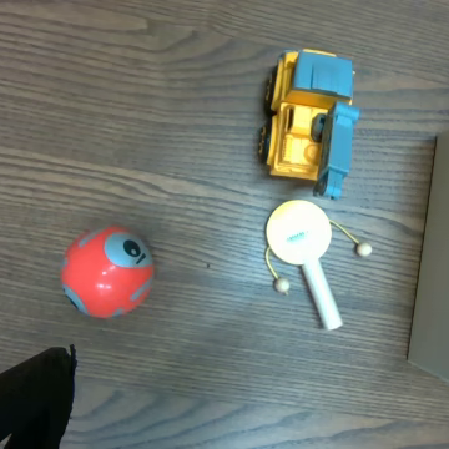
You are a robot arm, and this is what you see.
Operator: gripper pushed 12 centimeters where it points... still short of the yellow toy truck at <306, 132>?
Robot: yes
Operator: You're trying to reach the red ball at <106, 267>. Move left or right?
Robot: left
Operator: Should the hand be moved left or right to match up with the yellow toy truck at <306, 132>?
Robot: right
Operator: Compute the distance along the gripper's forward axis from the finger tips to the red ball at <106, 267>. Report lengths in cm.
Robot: 13.8 centimeters
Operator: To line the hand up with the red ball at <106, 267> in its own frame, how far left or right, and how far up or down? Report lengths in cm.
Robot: 10.2 centimeters left, 5.9 centimeters down
